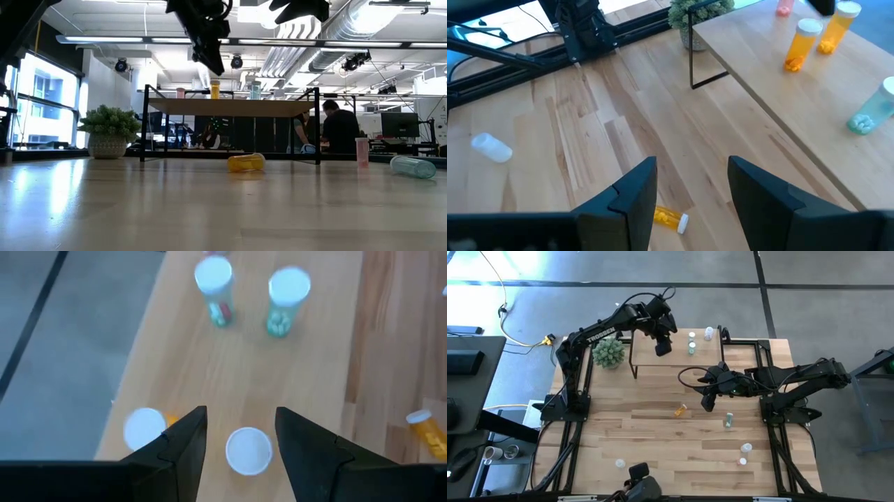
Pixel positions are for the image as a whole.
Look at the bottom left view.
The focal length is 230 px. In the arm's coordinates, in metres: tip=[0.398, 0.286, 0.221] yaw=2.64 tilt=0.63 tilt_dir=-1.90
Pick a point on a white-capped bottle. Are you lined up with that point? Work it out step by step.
White-capped bottle: pixel (248, 450)
Where the gripper would land if it went straight down: (249, 426)
Error right in the image ≈ 0.001 m
Error up in the image ≈ -0.016 m
Image right, in the arm's axes = (cos(yaw), sin(yaw)) = (cos(2.64), sin(2.64)) = (-0.877, 0.481)
Image up, in the arm's axes = (-sin(yaw), cos(yaw)) = (-0.481, -0.877)
Move = error right × image right + error up × image up = 0.001 × (-0.877, 0.481) + (-0.016) × (-0.481, -0.877) = (0.007, 0.015) m
Goal = tip + move = (0.398, 0.286) + (0.007, 0.015) = (0.405, 0.301) m
Length of the move = √(0.007² + 0.015²) = 0.017 m
Lined up (within 0.02 m)? 0.017 < 0.02, so yes
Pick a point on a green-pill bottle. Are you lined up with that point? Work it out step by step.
Green-pill bottle: pixel (289, 289)
Where the gripper would land if it went straight down: (249, 426)
Error right in the image ≈ 0.030 m
Error up in the image ≈ 0.085 m
Image right, in the arm's axes = (cos(yaw), sin(yaw)) = (cos(2.64), sin(2.64)) = (-0.877, 0.481)
Image up, in the arm's axes = (-sin(yaw), cos(yaw)) = (-0.481, -0.877)
Move = error right × image right + error up × image up = 0.030 × (-0.877, 0.481) + 0.085 × (-0.481, -0.877) = (-0.067, -0.060) m
Goal = tip + move = (0.398, 0.286) + (-0.067, -0.060) = (0.331, 0.226) m
Length of the move = √((-0.067)² + (-0.060)²) = 0.090 m
Lined up (within 0.02 m)? 0.090 ≥ 0.02, so no
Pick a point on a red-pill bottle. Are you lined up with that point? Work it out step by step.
Red-pill bottle: pixel (212, 282)
Where the gripper would land if it went straight down: (249, 426)
Error right in the image ≈ -0.021 m
Error up in the image ≈ 0.094 m
Image right, in the arm's axes = (cos(yaw), sin(yaw)) = (cos(2.64), sin(2.64)) = (-0.877, 0.481)
Image up, in the arm's axes = (-sin(yaw), cos(yaw)) = (-0.481, -0.877)
Move = error right × image right + error up × image up = -0.021 × (-0.877, 0.481) + 0.094 × (-0.481, -0.877) = (-0.027, -0.093) m
Goal = tip + move = (0.398, 0.286) + (-0.027, -0.093) = (0.371, 0.193) m
Length of the move = √((-0.027)² + (-0.093)²) = 0.097 m
Lined up (within 0.02 m)? 0.097 ≥ 0.02, so no
